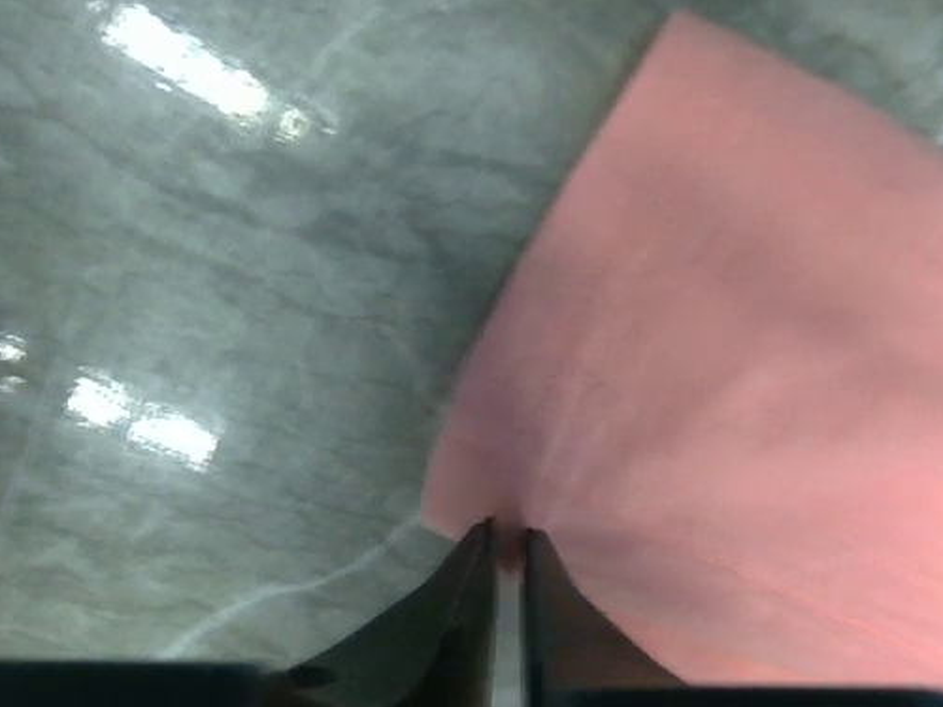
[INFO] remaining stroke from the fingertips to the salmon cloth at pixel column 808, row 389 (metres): 0.041
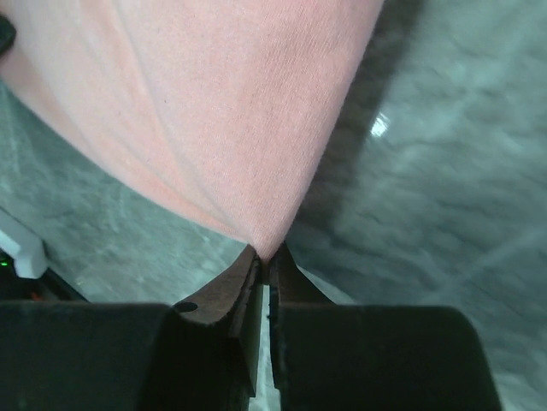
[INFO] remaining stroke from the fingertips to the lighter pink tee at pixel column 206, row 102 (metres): 0.031
